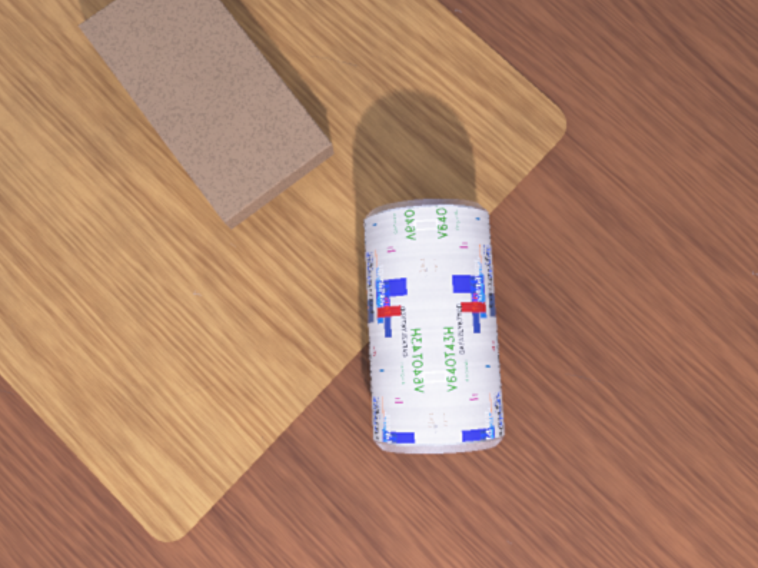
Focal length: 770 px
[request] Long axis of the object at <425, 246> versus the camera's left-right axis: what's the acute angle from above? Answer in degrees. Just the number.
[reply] 87
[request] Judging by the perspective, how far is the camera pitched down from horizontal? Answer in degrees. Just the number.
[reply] 85
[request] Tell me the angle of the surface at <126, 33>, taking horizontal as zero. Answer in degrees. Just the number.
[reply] 0
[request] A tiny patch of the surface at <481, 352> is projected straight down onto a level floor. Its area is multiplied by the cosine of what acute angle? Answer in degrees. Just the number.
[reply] 40
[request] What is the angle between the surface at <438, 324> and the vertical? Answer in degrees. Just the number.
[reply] 90
